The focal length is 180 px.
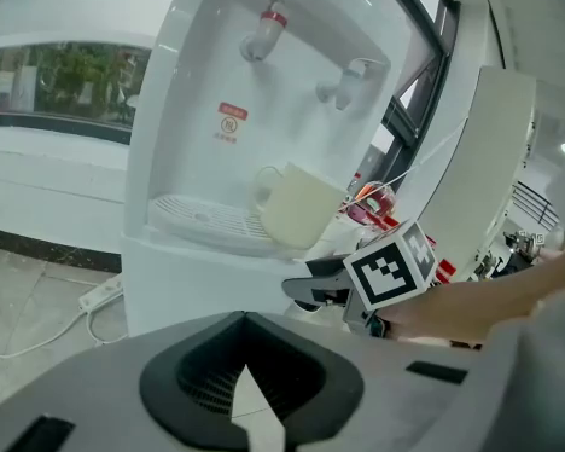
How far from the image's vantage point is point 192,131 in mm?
177

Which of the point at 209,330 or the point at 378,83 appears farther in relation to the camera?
the point at 378,83

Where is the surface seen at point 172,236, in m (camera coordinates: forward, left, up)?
(0.199, 0.136, -0.013)

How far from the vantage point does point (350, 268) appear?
0.196 metres

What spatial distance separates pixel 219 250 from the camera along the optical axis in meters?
0.237

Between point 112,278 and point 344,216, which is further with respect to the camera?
point 344,216

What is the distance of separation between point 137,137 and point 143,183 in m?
0.050

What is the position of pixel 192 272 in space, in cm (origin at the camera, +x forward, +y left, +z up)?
(23.4, 12.6, -6.8)

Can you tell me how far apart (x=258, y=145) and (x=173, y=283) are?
0.232 metres

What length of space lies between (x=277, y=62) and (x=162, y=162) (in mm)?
180

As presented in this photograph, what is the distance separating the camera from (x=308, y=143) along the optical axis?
0.245m

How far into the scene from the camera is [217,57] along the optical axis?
0.476 ft

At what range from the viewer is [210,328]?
0.265ft

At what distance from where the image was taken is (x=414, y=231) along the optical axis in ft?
0.590

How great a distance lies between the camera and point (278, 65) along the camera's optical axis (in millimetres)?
177

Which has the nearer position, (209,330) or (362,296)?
(209,330)

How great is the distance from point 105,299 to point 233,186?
1.722 feet

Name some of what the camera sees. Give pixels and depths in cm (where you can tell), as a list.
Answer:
- cabinet door (180,284): 23.8 cm
- power strip (98,294): 34.6 cm
- white water dispenser (257,73)
